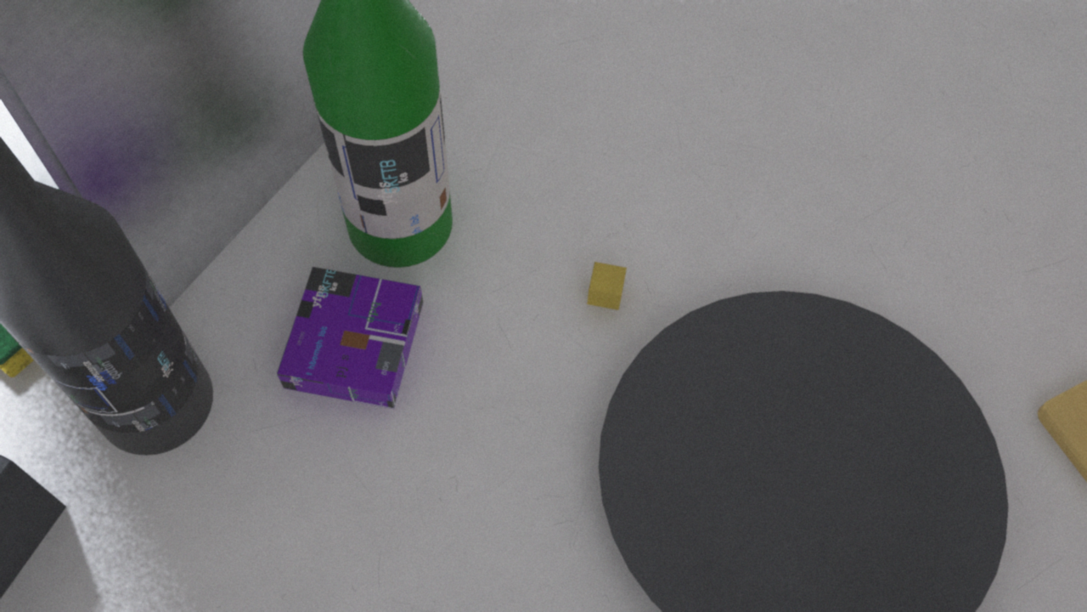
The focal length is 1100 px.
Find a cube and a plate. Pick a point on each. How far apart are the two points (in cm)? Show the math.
Cube: at (606, 286), depth ~ 74.8 cm
Plate: at (801, 465), depth ~ 71.1 cm
Difference across the image ~ 17.0 cm
Depth difference = 74.8 - 71.1 = 3.7 cm
Straight-line distance = sqrt(difference across the image**2 + depth difference**2) = sqrt(17.0**2 + 3.7**2) = 17.4 cm
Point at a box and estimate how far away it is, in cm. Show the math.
Pixel: (352, 337)
Edge pixels: (338, 398), (361, 276)
Apparent size = sqrt((361 - 338)**2 + (398 - 276)**2) = 124 px
True size ~ 8.5 cm
Depth = focal length * true size / apparent size = 1100 * 8.5 / 124 = 75.4 cm
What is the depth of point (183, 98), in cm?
65.4
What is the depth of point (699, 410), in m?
0.726
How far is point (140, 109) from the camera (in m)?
0.626
